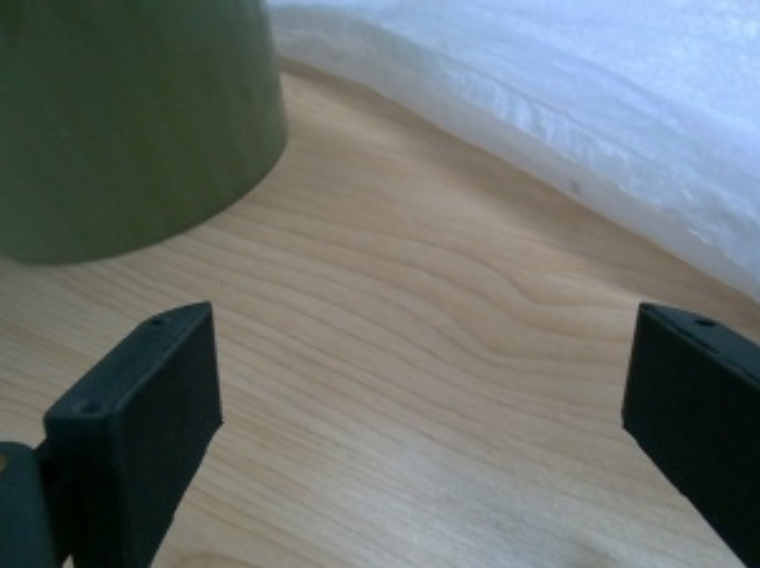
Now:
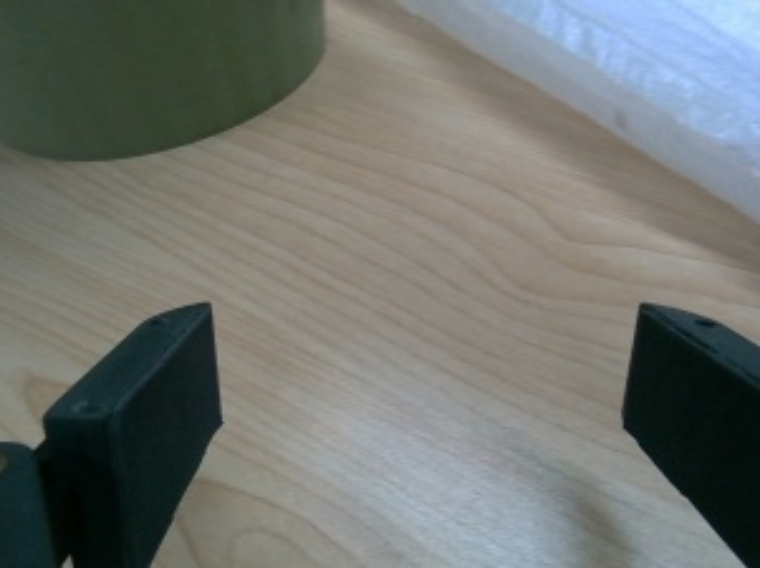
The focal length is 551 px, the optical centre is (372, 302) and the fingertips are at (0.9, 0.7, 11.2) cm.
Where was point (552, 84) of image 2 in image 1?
[513, 158]
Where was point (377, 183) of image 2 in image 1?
[358, 260]
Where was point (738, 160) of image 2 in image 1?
[675, 221]
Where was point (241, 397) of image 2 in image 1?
[240, 472]
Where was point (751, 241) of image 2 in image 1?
[701, 291]
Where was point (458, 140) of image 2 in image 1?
[430, 214]
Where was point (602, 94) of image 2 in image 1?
[555, 166]
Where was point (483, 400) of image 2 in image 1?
[460, 460]
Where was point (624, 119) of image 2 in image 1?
[578, 187]
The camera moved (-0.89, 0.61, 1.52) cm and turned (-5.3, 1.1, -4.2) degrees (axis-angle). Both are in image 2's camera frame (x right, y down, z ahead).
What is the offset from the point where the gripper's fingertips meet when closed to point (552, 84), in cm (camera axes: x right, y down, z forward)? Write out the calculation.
In image 1: (513, 158)
Lens distortion: small
Without the rotation = (513, 158) rotated by (5.3, -1.1, 4.2) degrees = (518, 114)
Shift in x = 518 − 552 = -34 px
Pixels from centre = 518 − 372 = 146 px
Depth = (focal length × move right − pixels from centre × move ahead) ÷ shift = (551 × (-0.89) − 146 × 1.52) ÷ (-34) = (-490.39 − 221.92) ÷ (-34) = -712.31 ÷ (-34) = 21.0 cm
Right of the camera = (x − centre x) × depth ÷ focal length = (552 − 372) × 21.0 ÷ 551 = 6.9 cm
Down from the camera = (y − centre y) × depth ÷ focal length = (84 − 302) × 21.0 ÷ 551 = -8.3 cm
Offset = (right, down, depth) − fingertips = (6.9, -8.3, 21.0) − (0.9, 0.7, 11.2) = (6.0, -9.0, 9.8) cm
Between the fingers? no
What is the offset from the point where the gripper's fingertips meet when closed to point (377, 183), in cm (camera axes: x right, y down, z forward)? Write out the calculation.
In image 1: (358, 260)
Lens distortion: small
Without the rotation = (358, 260) rotated by (5.3, -1.1, 4.2) degrees = (352, 207)
Shift in x = 352 − 377 = -25 px
Pixels from centre = 352 − 372 = -20 px
Depth = (focal length × move right − pixels from centre × move ahead) ÷ shift = (551 × (-0.89) − (-20) × 1.52) ÷ (-25) = (-490.39 − (-30.4)) ÷ (-25) = -459.99 ÷ (-25) = 18.4 cm
Right of the camera = (x − centre x) × depth ÷ focal length = (377 − 372) × 18.4 ÷ 551 = 0.2 cm
Down from the camera = (y − centre y) × depth ÷ focal length = (183 − 302) × 18.4 ÷ 551 = -4.0 cm
Offset = (right, down, depth) − fingertips = (0.2, -4.0, 18.4) − (0.9, 0.7, 11.2) = (-0.7, -4.7, 7.2) cm
Between the fingers? no
